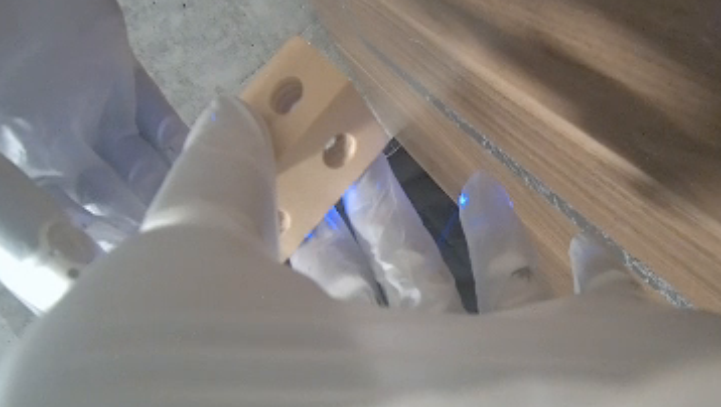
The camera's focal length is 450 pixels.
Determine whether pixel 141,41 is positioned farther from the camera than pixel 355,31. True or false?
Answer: true
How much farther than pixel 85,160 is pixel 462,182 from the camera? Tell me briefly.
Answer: Looks like 13.7 inches.
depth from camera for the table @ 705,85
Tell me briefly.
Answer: Around 5.1 inches.
